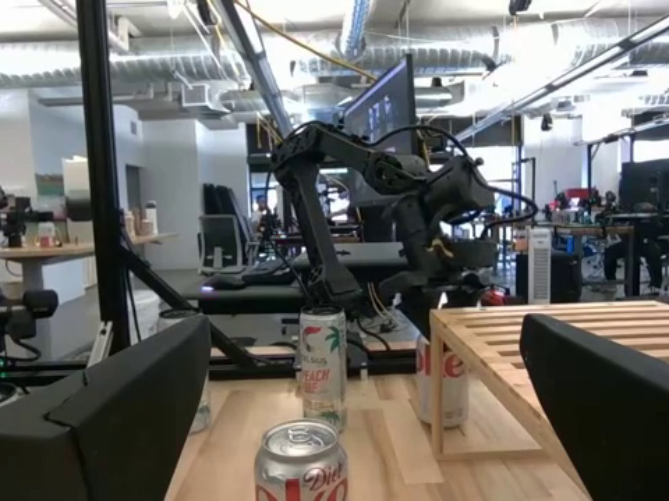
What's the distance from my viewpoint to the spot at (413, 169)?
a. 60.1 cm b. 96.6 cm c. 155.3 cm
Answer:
a
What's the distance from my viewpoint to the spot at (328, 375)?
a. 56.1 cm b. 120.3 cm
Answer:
a
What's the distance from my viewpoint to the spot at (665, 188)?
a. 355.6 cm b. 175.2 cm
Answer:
a
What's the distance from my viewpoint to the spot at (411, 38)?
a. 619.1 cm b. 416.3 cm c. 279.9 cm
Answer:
b
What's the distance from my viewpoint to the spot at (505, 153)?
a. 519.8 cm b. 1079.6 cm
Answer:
a
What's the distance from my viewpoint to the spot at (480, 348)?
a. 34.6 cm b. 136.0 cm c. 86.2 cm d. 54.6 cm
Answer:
a
